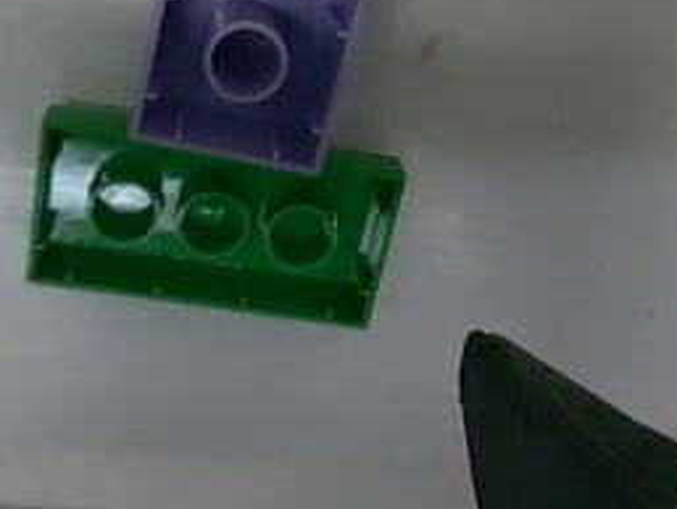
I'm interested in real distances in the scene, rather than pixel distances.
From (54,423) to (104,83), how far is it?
0.243 feet

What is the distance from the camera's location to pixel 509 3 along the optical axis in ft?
0.599

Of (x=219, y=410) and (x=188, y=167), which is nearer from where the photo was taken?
(x=188, y=167)

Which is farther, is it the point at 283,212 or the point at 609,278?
the point at 609,278

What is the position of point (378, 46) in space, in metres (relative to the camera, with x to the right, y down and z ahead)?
(0.007, -0.037, 0.183)

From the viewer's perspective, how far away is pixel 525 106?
191mm

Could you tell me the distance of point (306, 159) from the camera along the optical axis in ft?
0.551

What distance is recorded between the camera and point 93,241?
0.185 meters

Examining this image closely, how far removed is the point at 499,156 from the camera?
0.640ft

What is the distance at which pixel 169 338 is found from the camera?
0.204 m

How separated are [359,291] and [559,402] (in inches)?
3.12

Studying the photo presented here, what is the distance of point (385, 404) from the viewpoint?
0.217 m

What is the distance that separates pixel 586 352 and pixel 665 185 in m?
0.038

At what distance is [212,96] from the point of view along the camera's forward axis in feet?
0.537

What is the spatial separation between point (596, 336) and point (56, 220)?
0.110 metres

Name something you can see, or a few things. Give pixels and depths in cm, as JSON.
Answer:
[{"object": "purple brick", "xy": [251, 51], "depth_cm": 16.2}, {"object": "green brick", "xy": [212, 225], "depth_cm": 18.5}]

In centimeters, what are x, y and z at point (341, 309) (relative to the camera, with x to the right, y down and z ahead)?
(0.0, 1.0, 19.2)

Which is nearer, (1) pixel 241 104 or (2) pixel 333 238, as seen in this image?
(1) pixel 241 104
